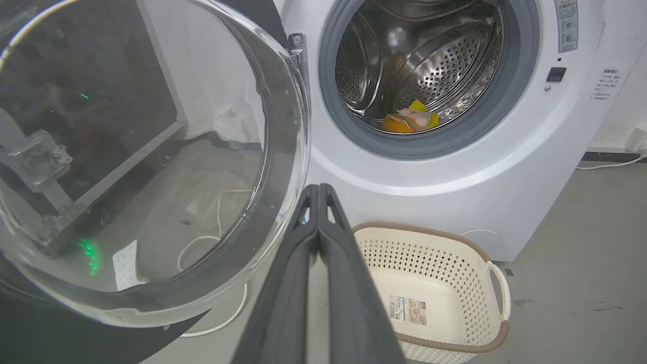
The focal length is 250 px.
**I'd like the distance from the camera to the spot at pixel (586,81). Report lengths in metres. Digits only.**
0.350

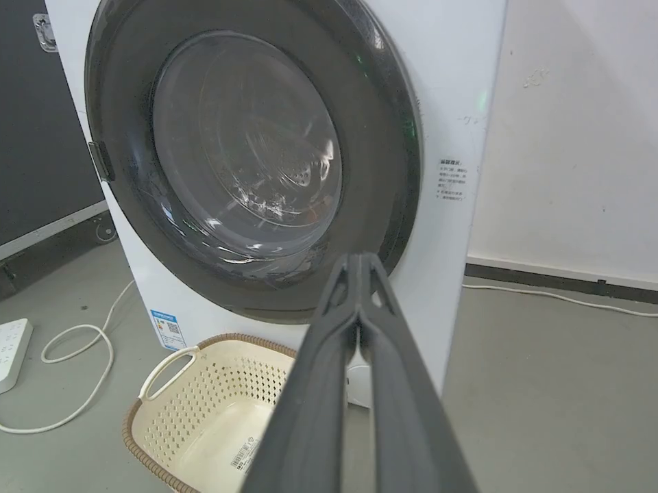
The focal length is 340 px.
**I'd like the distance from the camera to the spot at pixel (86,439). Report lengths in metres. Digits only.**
0.632

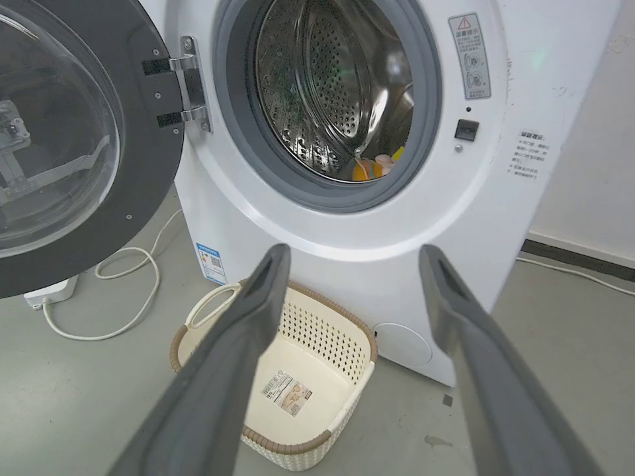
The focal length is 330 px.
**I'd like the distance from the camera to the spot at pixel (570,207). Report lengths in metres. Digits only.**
0.778

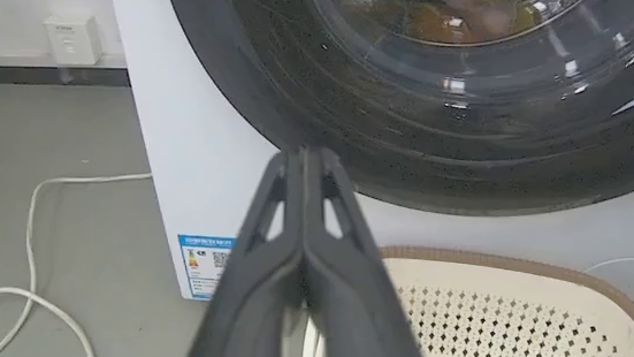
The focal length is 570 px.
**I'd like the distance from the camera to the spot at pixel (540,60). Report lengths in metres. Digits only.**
0.484

